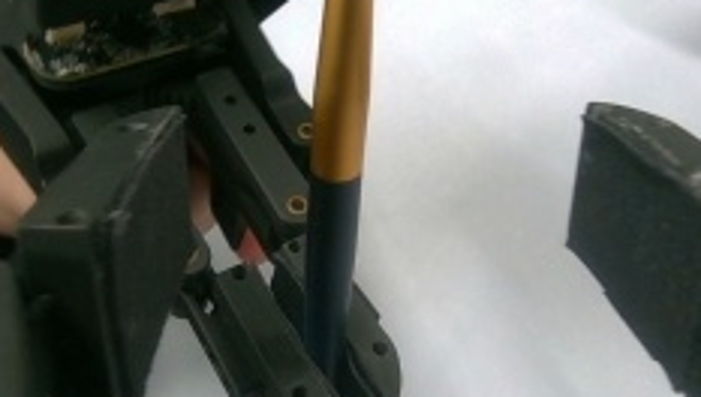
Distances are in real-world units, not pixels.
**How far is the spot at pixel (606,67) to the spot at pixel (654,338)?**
Estimated: 199 mm.

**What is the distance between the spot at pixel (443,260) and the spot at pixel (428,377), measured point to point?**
Around 46 mm.

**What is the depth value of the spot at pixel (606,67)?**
Close to 263 mm.

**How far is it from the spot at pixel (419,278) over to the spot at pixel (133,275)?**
They're about 186 mm apart.

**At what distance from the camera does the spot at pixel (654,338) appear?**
Looks like 89 mm.

